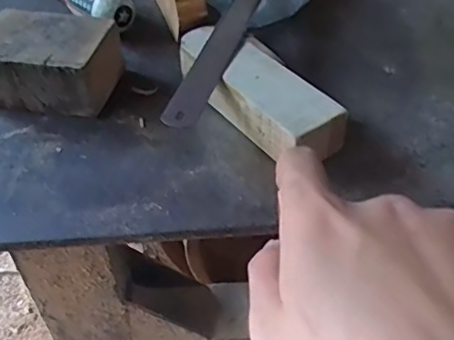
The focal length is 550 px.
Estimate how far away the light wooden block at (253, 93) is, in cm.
33.5
